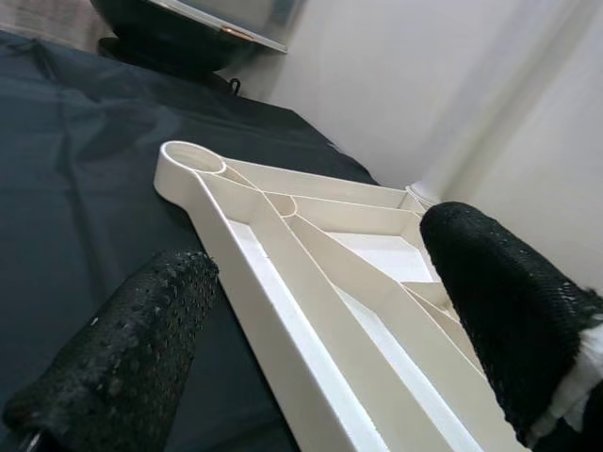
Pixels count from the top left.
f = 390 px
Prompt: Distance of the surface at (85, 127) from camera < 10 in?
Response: No

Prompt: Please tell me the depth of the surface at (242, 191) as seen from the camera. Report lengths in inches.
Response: Roughly 11.8 in from the viewpoint.

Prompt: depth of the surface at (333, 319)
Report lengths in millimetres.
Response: The surface at (333, 319) sits about 227 mm away.

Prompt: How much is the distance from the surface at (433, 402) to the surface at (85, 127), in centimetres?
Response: That's roughly 36.4 cm.

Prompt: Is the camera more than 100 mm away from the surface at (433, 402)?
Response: Yes

